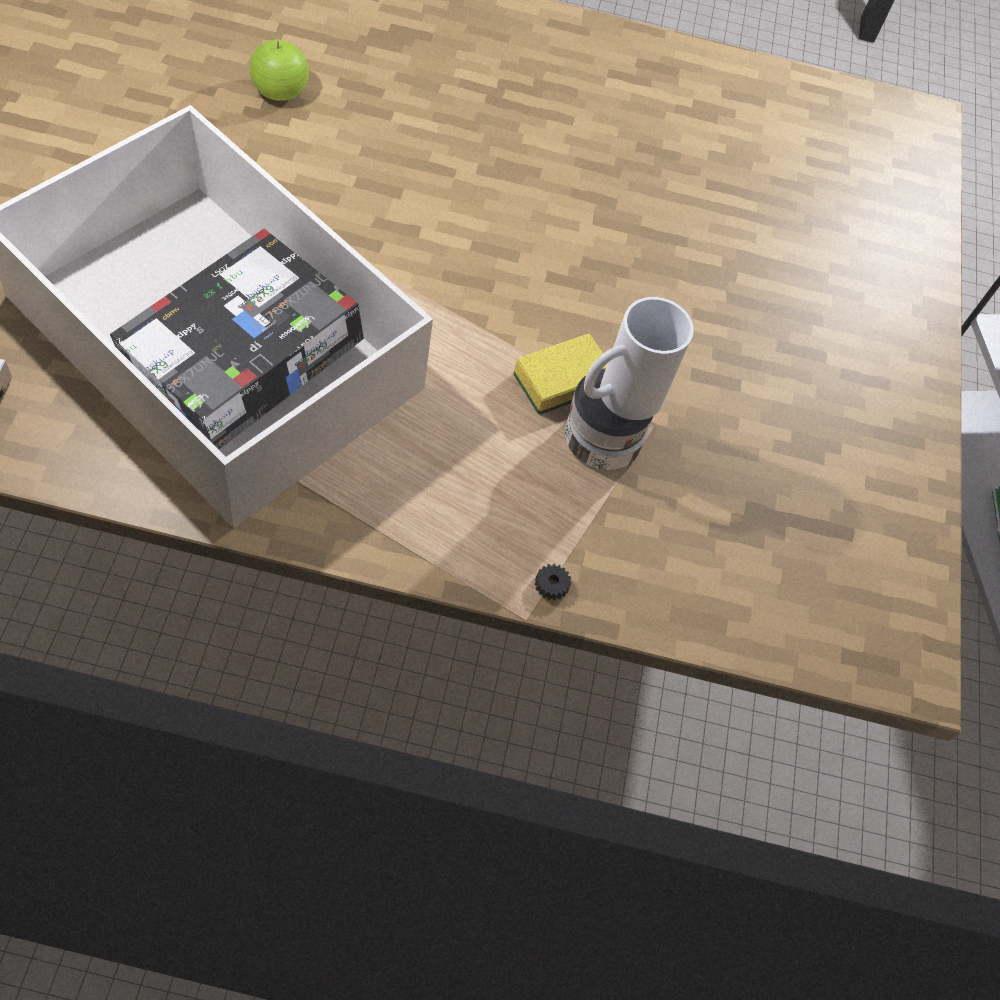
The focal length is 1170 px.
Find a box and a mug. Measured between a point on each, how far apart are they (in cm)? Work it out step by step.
Box: at (241, 336), depth: about 115.9 cm
Mug: at (640, 366), depth: about 111.8 cm
Difference across the image: about 39.3 cm
Depth difference = 115.9 - 111.8 = 4.1 cm
Total distance = sqrt(difference across the image^2 + depth difference^2) = sqrt(39.3^2 + 4.1^2) = 39.5 cm
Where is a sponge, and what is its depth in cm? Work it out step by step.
Location: (556, 372)
Opposite edges: (551, 346), (571, 401)
Size in the image = sqrt((571 - 551)^2 + (401 - 346)^2) = 59 px
Actual size: about 6.7 cm
Depth = focal length * actual size / size in the image = 1170 * 6.7 / 59 = 132.9 cm
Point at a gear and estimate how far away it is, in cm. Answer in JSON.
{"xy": [552, 588], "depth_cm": 115.0}
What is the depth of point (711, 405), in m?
1.304
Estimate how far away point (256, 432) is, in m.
1.206
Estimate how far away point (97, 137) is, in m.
1.385
